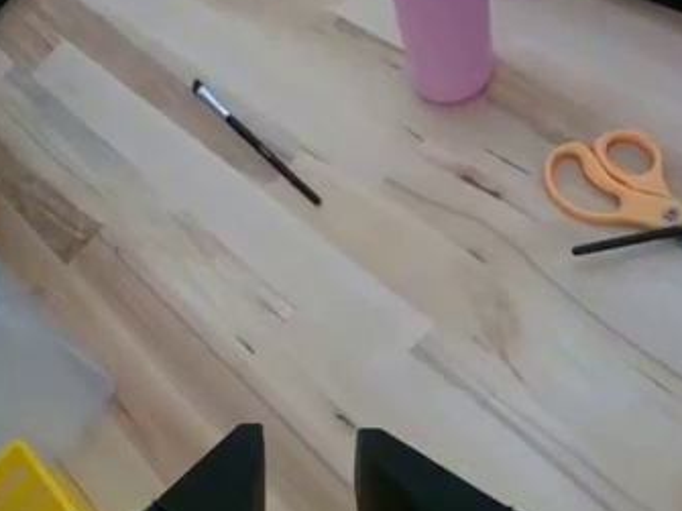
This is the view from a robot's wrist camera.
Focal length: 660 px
Please say whether the orange-handled scissors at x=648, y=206 appears left or right of the pink bottle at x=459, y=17 in the photo. -> Right
robot gripper, avoid the pink bottle: which vertical image direction? -> Down
Starting at the orange-handled scissors in the picture, would you move down or up to reach the pink bottle? -> Up
